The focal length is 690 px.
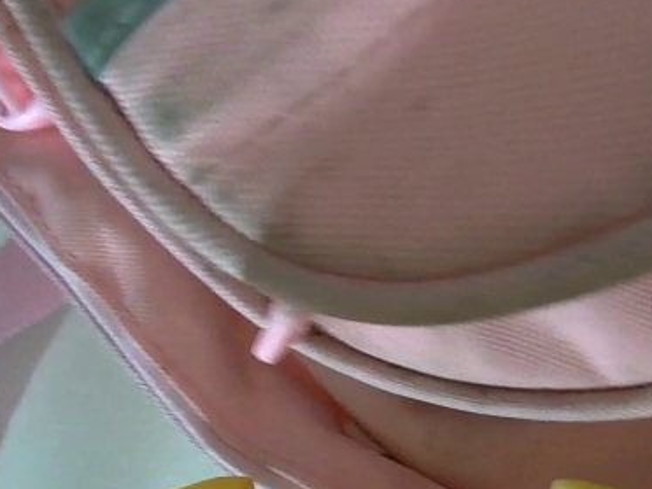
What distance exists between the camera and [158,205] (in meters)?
0.104

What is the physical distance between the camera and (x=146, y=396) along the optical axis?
0.200 metres

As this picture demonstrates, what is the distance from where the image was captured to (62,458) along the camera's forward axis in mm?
209

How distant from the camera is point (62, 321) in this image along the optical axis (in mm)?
205

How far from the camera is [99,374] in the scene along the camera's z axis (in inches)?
8.01

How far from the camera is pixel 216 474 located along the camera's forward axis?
19.5cm

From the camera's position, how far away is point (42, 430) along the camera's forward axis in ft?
0.690

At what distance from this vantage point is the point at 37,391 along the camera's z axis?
0.688 feet
